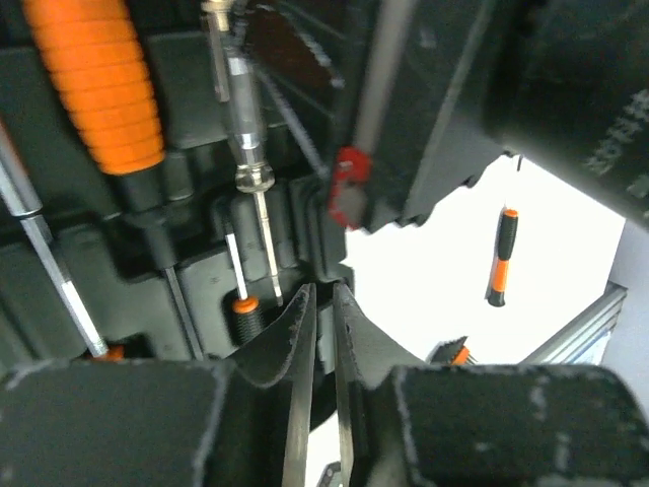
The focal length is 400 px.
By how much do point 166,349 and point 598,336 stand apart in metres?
0.704

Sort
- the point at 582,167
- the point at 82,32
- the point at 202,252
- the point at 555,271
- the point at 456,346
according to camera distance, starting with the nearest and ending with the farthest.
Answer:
the point at 582,167
the point at 82,32
the point at 202,252
the point at 456,346
the point at 555,271

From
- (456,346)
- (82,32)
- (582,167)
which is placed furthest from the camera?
(456,346)

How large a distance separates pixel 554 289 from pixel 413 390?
52.7 centimetres

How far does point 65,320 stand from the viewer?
144mm

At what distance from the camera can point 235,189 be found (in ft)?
0.560

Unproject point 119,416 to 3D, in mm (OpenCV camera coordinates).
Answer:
(-16, 14, 30)

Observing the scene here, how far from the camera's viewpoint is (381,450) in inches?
1.81

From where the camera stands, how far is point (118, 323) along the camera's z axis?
0.512ft

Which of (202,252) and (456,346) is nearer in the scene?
(202,252)

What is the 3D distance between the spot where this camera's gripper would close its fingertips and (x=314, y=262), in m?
0.048

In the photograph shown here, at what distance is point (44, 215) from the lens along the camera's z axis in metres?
0.133

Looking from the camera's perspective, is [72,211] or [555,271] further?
[555,271]

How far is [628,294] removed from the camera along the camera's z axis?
0.612 meters

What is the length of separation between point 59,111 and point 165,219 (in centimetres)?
4.8

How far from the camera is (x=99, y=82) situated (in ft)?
0.383

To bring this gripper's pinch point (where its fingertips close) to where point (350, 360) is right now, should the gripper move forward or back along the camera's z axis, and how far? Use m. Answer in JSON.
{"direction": "back", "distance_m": 0.071}

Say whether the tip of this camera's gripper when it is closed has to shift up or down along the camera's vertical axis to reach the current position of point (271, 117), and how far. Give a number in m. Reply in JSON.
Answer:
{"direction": "up", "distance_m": 0.071}

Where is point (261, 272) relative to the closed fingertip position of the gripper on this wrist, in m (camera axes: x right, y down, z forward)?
(-0.029, -0.005, 0.037)

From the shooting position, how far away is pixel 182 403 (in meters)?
0.031

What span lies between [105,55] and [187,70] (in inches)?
1.09

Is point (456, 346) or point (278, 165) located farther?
point (456, 346)

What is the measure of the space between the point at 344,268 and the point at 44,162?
13.4 centimetres

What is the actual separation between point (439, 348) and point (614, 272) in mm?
433

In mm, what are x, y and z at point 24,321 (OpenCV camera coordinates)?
(-105, 27, 136)

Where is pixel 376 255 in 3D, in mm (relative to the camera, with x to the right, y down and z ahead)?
(35, 7, 270)

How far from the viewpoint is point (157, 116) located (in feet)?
0.452
